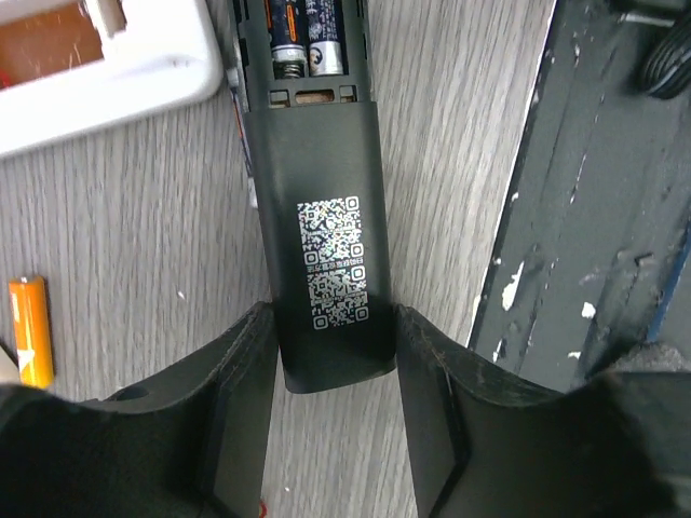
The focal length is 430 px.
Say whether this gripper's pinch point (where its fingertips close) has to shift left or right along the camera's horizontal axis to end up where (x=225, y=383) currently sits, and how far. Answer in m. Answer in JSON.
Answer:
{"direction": "left", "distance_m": 0.020}

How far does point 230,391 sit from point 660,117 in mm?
147

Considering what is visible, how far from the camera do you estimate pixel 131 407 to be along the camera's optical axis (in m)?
0.06

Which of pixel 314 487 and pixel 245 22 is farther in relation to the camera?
pixel 314 487

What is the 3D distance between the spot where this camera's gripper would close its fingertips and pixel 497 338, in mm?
59

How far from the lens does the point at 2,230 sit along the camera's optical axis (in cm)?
15.2

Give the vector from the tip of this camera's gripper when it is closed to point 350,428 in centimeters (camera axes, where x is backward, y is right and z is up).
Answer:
(-1.8, 0.5, -4.8)

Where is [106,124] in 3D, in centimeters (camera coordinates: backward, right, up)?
(-12.6, -7.2, 4.1)

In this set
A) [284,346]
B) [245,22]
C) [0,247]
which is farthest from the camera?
[0,247]

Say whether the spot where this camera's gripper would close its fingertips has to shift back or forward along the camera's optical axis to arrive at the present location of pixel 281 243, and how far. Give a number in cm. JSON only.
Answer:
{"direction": "back", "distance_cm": 2.6}

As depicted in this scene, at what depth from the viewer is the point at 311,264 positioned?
0.414 ft

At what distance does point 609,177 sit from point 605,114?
0.065ft

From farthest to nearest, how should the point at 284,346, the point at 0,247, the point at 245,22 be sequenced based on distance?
the point at 0,247 > the point at 284,346 > the point at 245,22

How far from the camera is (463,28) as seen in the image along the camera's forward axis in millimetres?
127

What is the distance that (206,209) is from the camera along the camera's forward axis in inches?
5.75

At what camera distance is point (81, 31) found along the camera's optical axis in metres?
0.12

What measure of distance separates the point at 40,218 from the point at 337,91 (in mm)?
116

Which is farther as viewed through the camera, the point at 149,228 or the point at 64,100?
the point at 149,228

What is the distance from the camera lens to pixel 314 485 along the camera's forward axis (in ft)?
0.57

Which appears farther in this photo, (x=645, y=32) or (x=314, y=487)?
(x=314, y=487)

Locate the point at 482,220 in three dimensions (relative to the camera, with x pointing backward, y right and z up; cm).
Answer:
(-14.2, 4.5, 1.4)

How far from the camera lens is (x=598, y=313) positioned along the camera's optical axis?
0.15m

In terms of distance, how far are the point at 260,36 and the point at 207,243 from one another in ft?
0.23

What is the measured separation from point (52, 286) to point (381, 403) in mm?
132

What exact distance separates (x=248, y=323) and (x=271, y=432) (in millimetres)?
70

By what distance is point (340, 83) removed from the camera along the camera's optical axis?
0.388 ft

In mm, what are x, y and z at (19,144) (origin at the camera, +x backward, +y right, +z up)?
(-131, -102, 37)
